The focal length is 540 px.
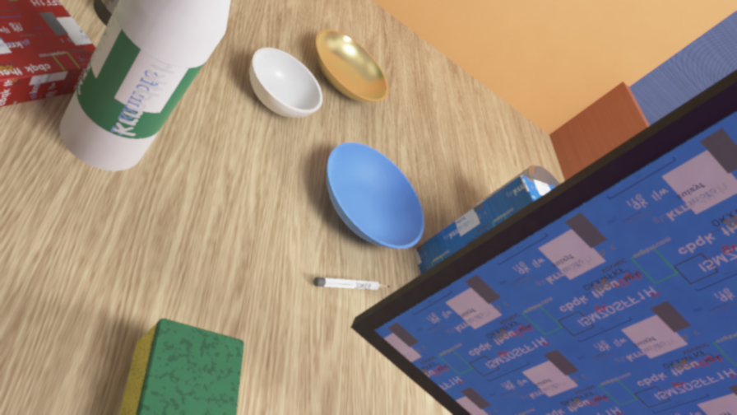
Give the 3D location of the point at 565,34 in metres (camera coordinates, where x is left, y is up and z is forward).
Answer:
(-0.342, 0.300, 0.938)

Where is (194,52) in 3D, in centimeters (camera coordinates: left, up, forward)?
(10.6, 9.4, 32.7)

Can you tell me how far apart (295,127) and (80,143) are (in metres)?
0.234

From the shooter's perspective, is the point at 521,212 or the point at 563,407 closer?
the point at 521,212

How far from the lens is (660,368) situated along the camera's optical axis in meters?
0.247

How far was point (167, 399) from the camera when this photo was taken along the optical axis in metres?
0.298

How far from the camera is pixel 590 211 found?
8.44 inches

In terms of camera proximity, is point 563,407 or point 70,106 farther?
point 70,106

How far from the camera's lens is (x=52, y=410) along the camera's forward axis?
29.5cm

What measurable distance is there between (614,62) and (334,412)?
851 mm

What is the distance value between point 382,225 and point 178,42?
30.6cm

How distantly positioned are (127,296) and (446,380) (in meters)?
0.214

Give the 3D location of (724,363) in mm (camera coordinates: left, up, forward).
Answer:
(-155, -68, 235)

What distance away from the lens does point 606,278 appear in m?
0.229

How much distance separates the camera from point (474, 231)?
0.532m

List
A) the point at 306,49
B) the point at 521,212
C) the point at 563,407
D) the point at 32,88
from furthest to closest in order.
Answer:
the point at 306,49
the point at 32,88
the point at 563,407
the point at 521,212

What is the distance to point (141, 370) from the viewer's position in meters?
0.312

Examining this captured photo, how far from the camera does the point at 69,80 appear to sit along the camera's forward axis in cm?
39.5

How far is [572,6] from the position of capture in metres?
0.899

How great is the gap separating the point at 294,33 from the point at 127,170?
1.101 ft

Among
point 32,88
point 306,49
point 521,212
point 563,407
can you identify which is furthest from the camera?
point 306,49

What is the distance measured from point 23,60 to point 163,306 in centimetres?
19.1

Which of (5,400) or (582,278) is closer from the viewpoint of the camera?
(582,278)
